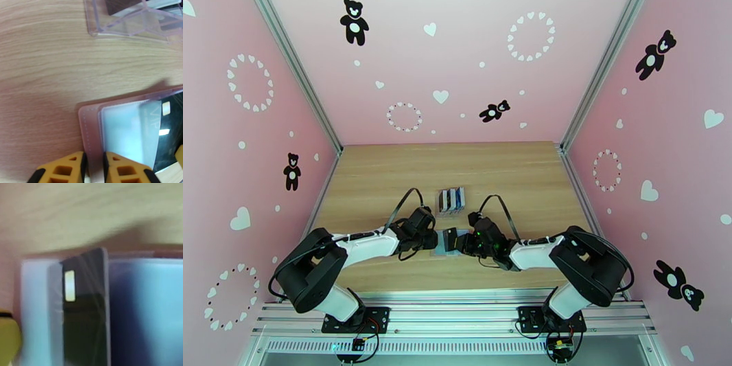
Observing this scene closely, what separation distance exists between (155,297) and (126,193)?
4.4 centimetres

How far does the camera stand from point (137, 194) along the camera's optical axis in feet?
0.34

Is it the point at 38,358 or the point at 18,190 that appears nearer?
the point at 38,358

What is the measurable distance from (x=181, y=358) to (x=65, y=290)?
51mm

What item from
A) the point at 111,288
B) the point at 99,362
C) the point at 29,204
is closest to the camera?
the point at 99,362

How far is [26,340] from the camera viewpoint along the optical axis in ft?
0.51

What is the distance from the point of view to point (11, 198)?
0.615ft

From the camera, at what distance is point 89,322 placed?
0.305 feet

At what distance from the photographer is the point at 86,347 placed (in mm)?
93

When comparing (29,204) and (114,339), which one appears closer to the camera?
(114,339)

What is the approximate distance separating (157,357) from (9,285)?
0.403ft

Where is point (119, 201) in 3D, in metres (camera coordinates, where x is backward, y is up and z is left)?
(-0.112, 0.030, -0.011)

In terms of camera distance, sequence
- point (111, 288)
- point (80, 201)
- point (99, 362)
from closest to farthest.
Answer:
point (99, 362) < point (111, 288) < point (80, 201)

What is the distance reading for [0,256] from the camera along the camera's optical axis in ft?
0.64

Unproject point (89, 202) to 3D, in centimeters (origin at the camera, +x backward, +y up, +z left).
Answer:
(-12.6, 3.3, 0.1)

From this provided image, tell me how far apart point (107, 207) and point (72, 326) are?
0.05 meters

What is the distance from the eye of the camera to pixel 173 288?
87 mm

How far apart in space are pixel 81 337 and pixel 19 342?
0.236 feet

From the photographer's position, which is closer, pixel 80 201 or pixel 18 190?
pixel 80 201

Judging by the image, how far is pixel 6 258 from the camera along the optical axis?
18.7 cm

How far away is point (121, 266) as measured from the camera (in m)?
0.10

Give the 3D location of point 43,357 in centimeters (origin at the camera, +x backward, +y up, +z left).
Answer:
(-14.0, -4.3, 2.5)
